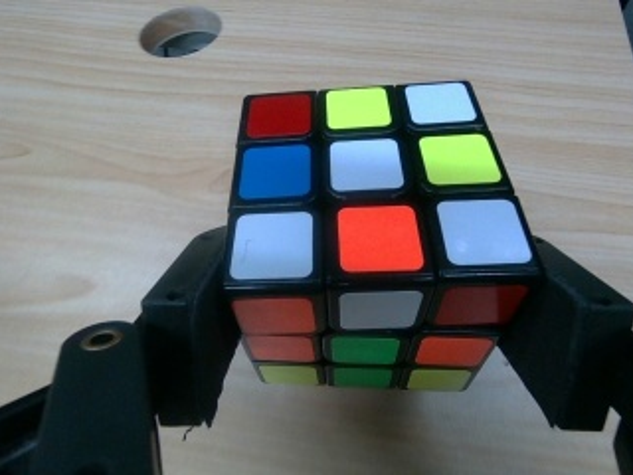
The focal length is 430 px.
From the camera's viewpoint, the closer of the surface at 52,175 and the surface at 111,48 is the surface at 52,175.
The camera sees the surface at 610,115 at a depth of 7.8 inches.
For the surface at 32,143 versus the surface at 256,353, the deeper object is the surface at 32,143.
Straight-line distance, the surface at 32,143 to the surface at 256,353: 7.6 inches.
